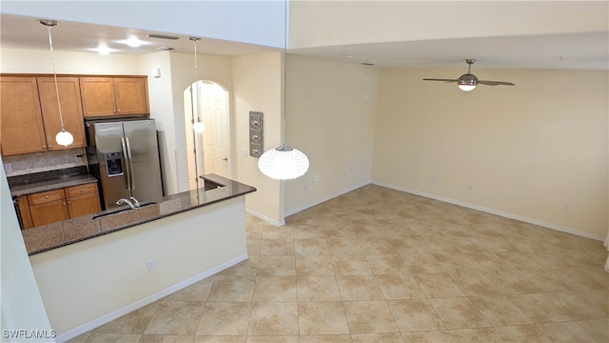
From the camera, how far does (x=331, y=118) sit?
19.4ft

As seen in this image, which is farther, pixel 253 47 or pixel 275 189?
pixel 275 189

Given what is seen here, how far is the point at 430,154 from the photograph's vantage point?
6.49 metres

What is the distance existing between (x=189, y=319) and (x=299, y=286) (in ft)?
3.95

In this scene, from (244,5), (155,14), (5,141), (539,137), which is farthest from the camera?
(539,137)

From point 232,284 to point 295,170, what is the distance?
5.79 ft

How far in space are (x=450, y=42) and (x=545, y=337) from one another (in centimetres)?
290

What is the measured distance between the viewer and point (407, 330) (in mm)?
3025

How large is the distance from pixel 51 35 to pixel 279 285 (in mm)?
3415

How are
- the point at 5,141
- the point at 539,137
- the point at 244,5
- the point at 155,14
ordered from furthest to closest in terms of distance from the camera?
the point at 539,137, the point at 5,141, the point at 244,5, the point at 155,14

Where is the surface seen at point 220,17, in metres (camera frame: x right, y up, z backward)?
(-0.85, 1.54, -3.15)

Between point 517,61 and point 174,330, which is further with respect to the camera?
point 517,61

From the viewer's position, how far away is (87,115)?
15.5 ft

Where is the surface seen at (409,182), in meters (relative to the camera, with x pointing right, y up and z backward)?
(2.32, -0.24, -6.91)

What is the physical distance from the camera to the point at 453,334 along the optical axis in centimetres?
298

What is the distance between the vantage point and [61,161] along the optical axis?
4887 mm

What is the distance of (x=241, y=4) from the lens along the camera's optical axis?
3.30 meters

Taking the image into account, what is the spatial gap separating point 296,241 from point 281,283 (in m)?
1.05

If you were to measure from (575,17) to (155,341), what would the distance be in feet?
13.2

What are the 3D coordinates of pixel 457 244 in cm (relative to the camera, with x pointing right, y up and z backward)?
(230, -109, -471)

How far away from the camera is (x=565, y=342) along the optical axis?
9.61 ft

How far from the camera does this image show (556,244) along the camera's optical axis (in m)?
4.79
